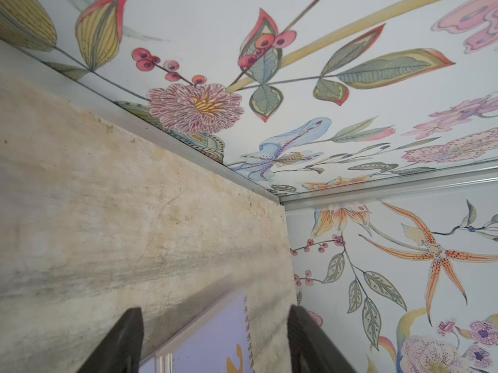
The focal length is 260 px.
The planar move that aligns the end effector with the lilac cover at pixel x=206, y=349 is 0.3 inches to the left and 4.5 inches down.
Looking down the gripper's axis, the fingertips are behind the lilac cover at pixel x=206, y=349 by 2.4 inches.
